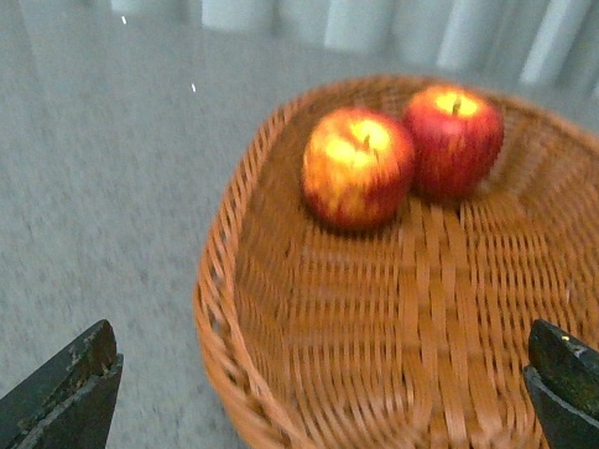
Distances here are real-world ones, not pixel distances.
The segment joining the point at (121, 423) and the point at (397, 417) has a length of 4.9in.
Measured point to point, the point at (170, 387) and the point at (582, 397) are 7.6in apart.
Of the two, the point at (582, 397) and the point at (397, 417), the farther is the point at (397, 417).
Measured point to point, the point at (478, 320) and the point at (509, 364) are 1.2in apart.
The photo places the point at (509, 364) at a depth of 10.1in.
